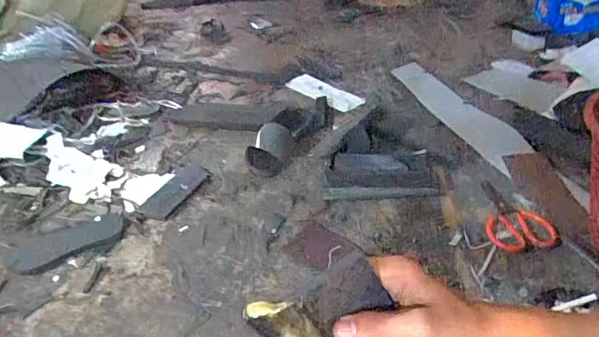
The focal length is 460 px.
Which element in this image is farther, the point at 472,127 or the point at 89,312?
the point at 472,127

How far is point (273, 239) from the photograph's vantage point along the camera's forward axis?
34.40 inches

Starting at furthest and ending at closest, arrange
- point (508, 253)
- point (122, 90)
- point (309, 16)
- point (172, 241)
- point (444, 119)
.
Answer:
point (309, 16)
point (122, 90)
point (444, 119)
point (172, 241)
point (508, 253)

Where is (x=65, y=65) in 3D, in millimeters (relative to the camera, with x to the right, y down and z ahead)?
(-829, -367, 1616)

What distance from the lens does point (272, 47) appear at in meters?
2.04

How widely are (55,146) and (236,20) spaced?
0.98 meters

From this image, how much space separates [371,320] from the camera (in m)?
0.33

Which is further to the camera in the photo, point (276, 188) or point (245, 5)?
point (245, 5)

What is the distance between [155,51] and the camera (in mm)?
1936

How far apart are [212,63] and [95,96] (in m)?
0.44

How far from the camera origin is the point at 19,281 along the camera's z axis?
0.88m

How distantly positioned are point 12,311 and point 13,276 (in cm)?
9.0

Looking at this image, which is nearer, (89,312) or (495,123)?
(89,312)

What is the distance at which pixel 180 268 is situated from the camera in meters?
0.85

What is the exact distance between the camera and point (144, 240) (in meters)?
0.94

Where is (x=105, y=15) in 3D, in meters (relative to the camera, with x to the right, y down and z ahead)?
(-0.923, -0.729, 2.172)

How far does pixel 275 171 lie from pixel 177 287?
364 millimetres

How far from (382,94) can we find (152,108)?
72.2cm

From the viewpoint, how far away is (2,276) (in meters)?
0.89

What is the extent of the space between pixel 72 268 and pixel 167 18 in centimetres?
161.4

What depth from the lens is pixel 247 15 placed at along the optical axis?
1.99 metres

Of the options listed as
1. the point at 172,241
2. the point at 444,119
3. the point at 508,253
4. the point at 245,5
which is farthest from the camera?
the point at 245,5

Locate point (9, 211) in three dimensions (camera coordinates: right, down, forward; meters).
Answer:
(-0.680, 0.102, 1.069)
